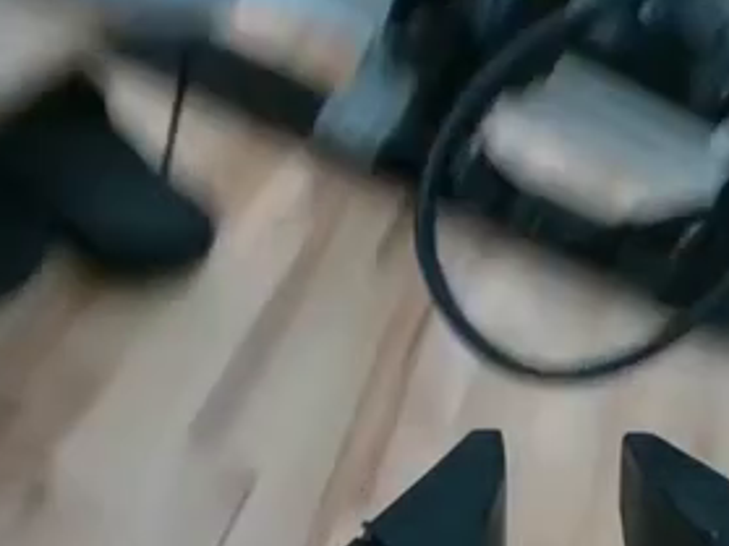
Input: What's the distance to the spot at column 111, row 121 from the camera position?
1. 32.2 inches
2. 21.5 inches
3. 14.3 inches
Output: 2.
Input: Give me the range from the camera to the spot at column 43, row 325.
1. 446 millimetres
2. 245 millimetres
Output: 1.
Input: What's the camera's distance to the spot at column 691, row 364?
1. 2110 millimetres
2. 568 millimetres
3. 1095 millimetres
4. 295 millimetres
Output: 2.
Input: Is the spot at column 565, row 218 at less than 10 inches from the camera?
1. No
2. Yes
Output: 1.
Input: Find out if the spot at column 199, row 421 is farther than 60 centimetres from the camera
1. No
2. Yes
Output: 1.
